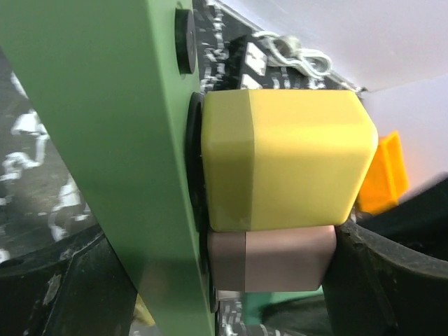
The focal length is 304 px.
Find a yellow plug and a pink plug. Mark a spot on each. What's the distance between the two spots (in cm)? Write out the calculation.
Yellow plug: at (286, 157), depth ≈ 7.7 cm
Pink plug: at (272, 258), depth ≈ 10.3 cm
Gap across the image ≈ 3.3 cm
Depth gap = 10.3 - 7.7 = 2.6 cm
Distance = √(gap across the image² + depth gap²) = √(3.3² + 2.6²) = 4.2 cm
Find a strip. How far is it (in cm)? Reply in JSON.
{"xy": [118, 140], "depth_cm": 6.7}
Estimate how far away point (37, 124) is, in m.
0.23
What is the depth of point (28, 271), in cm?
6.2
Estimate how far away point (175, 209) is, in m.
0.08
